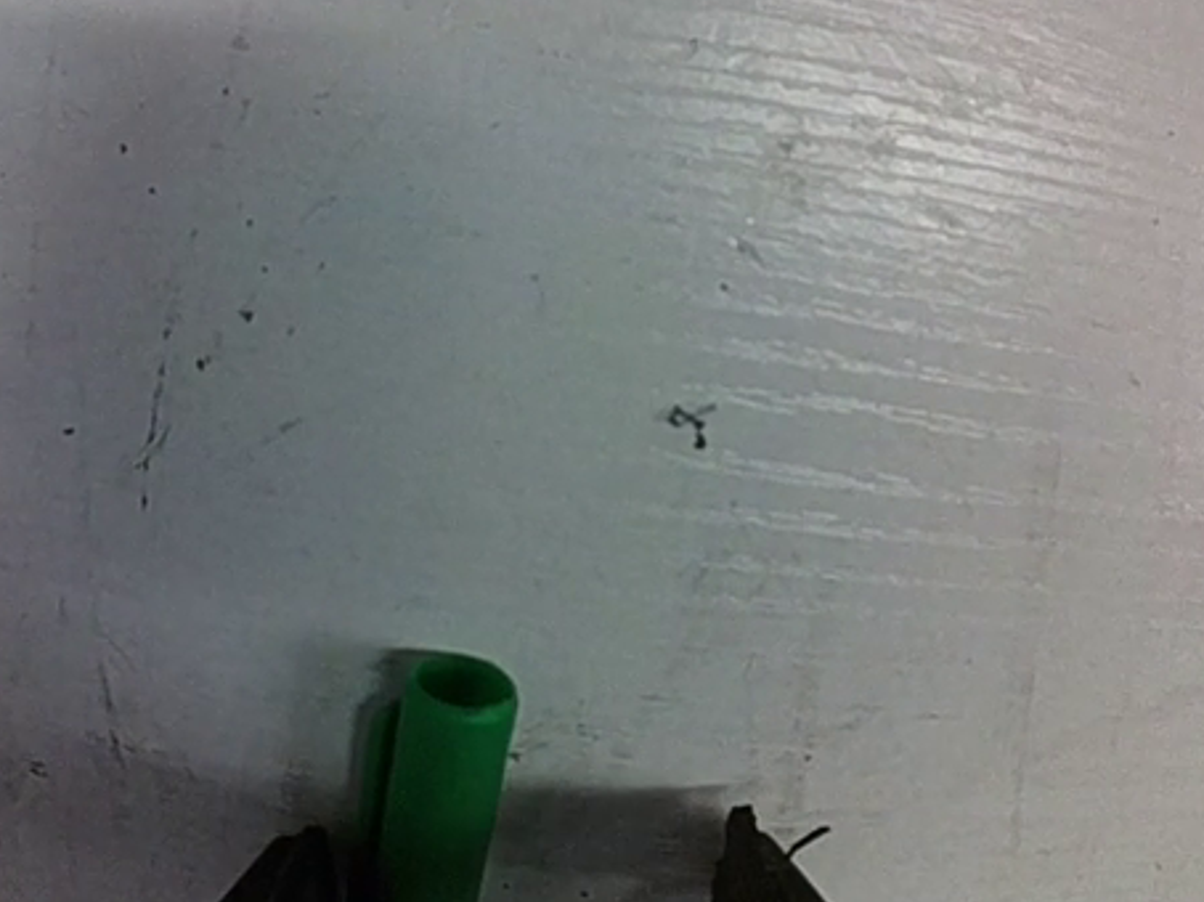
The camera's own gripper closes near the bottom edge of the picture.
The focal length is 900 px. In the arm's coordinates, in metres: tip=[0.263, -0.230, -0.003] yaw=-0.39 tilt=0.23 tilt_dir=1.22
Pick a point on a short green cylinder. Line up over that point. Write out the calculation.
Short green cylinder: pixel (444, 741)
Going straight down, the gripper lands at: (535, 861)
Gap right in the image ≈ -0.009 m
Gap up in the image ≈ 0.022 m
Image right, in the arm's axes = (cos(yaw), sin(yaw)) = (cos(-0.39), sin(-0.39)) = (0.925, -0.380)
Image up, in the arm's axes = (-sin(yaw), cos(yaw)) = (0.380, 0.925)
Move = gap right × image right + gap up × image up = -0.009 × (0.925, -0.380) + 0.022 × (0.380, 0.925) = (0.000, 0.024) m
Target = tip + move = (0.263, -0.230) + (0.000, 0.024) = (0.263, -0.206) m
Length of the move = √(0.000² + 0.024²) = 0.024 m
Already lined up (within 0.02 m)? 0.024 ≥ 0.02, so no
